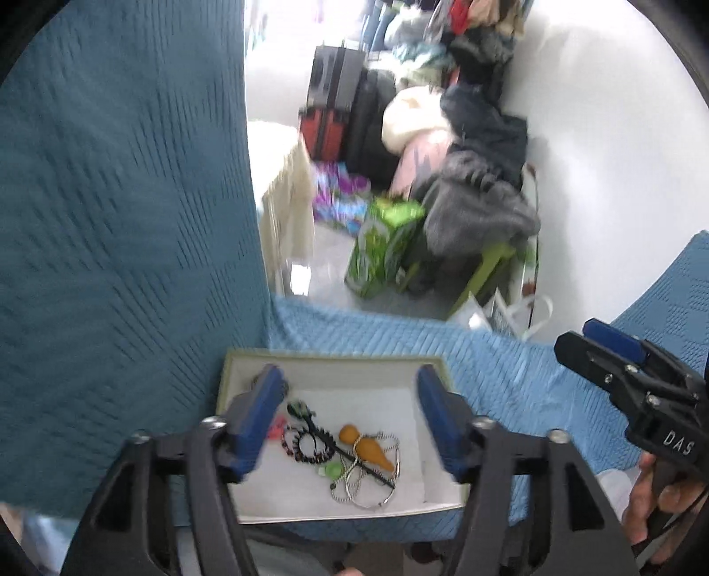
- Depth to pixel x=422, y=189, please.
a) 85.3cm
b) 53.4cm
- a)
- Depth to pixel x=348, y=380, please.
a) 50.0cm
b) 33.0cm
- b)
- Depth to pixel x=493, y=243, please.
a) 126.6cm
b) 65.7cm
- b)
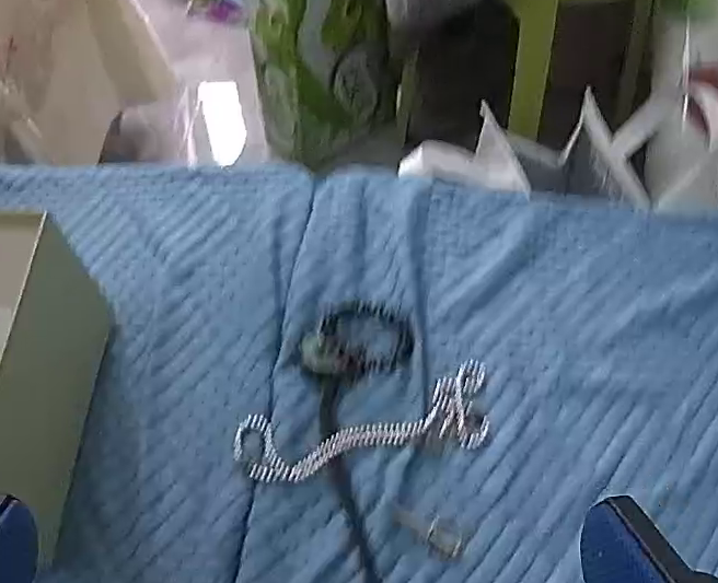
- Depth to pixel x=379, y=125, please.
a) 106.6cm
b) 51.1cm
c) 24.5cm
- a)
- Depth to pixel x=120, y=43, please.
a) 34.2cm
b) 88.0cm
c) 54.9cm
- b)
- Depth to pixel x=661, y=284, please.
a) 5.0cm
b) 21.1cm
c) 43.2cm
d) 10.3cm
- c)
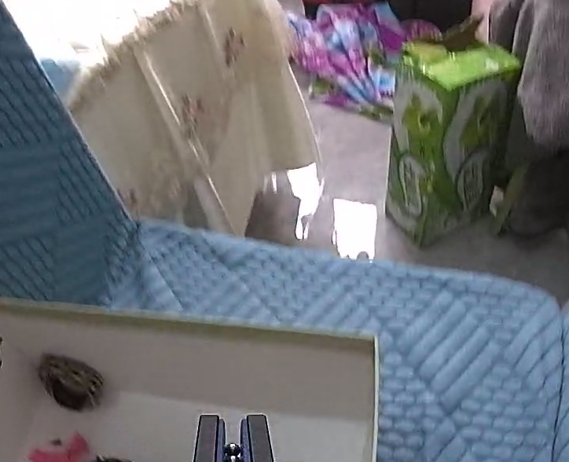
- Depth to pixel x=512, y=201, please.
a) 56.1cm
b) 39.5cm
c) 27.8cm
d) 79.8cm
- d)
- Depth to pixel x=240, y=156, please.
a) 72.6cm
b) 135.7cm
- a)
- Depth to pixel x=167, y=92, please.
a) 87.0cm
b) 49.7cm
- b)
